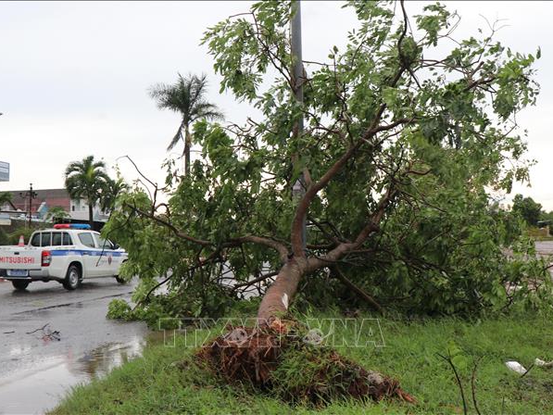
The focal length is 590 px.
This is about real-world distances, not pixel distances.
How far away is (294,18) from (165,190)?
300cm

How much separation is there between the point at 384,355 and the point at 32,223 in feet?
132

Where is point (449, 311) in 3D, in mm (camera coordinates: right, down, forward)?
(2277, 1370, 7776)

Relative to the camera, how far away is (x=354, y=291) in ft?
26.8

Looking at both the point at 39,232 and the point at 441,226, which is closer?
the point at 441,226

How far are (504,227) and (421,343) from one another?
8.02 feet

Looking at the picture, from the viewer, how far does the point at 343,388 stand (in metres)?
4.33

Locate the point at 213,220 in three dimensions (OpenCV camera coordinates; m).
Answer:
(-0.86, 0.17, 8.09)

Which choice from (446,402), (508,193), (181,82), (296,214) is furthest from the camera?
(181,82)

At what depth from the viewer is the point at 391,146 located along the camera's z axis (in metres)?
7.97

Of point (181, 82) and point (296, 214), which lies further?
point (181, 82)

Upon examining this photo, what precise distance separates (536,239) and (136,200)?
5780 millimetres

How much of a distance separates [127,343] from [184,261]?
1.49 m

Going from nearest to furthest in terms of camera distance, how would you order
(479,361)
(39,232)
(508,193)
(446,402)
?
1. (446,402)
2. (479,361)
3. (508,193)
4. (39,232)

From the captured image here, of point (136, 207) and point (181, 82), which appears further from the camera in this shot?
point (181, 82)

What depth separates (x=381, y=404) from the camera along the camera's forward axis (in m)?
4.06

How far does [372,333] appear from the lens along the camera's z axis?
260 inches

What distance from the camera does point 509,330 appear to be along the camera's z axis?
707 cm

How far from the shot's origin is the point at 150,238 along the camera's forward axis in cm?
779

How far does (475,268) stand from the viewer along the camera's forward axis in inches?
305

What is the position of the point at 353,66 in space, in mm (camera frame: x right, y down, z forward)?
(993, -1825, 7635)

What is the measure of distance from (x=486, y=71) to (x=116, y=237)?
192 inches

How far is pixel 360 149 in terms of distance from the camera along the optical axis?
7178 mm
